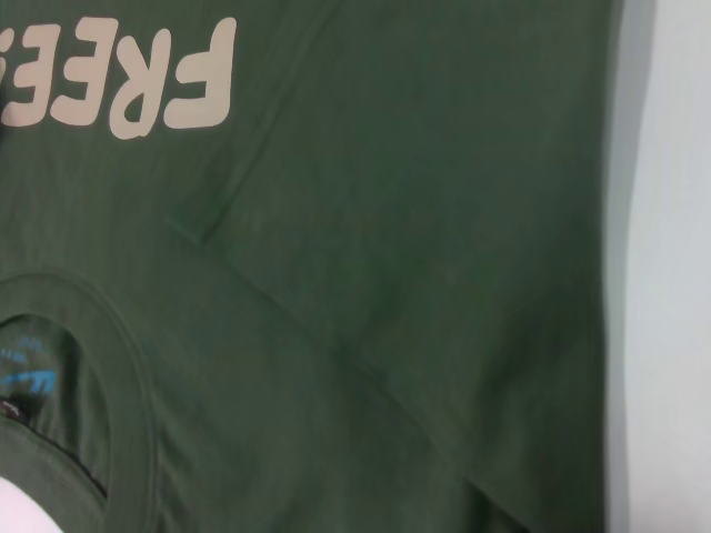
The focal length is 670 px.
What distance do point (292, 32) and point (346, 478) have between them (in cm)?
17.0

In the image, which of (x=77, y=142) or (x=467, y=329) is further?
(x=77, y=142)

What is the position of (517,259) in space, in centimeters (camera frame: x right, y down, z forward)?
(4.8, -0.3, 20.7)

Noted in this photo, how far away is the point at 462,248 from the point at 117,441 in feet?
0.548

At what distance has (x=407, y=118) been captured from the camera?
23.4cm

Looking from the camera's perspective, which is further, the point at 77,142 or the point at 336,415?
the point at 77,142

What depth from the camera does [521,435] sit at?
7.88 inches

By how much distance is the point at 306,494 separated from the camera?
234mm

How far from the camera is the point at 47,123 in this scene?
1.102ft

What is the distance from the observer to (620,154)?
0.200 metres

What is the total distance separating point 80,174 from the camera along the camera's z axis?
1.040 ft

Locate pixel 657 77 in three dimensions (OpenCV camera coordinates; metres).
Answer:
(0.086, -0.056, 0.198)

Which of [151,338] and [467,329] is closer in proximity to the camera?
[467,329]

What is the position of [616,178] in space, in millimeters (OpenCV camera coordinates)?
(75, -27, 199)

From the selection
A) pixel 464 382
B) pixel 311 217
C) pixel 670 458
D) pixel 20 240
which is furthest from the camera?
pixel 20 240

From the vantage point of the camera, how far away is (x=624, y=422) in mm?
189

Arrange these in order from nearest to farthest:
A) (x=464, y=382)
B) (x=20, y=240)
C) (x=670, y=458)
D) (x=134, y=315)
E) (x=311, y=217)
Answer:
(x=670, y=458) < (x=464, y=382) < (x=311, y=217) < (x=134, y=315) < (x=20, y=240)

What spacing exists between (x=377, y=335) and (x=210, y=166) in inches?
4.18

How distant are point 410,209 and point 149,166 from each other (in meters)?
0.131

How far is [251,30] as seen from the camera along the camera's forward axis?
10.94 inches

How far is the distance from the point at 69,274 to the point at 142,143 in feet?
0.227

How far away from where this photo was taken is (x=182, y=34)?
0.297m

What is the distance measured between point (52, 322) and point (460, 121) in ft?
0.676
